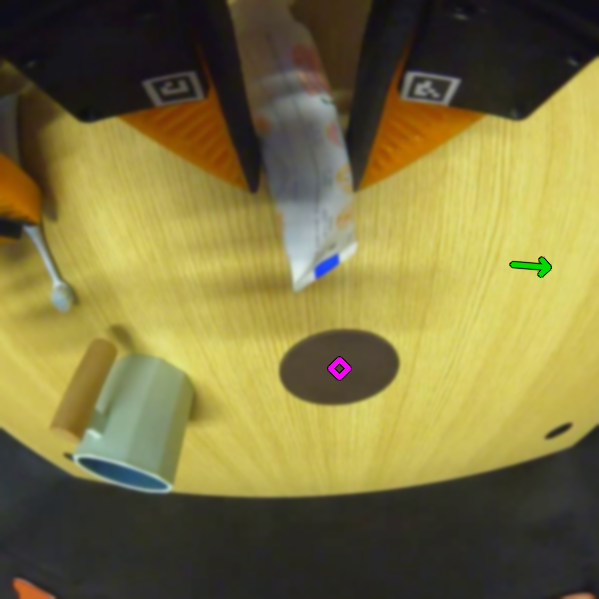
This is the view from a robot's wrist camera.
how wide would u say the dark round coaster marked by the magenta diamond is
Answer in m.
0.092 metres
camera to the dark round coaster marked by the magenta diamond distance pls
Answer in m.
0.241 metres
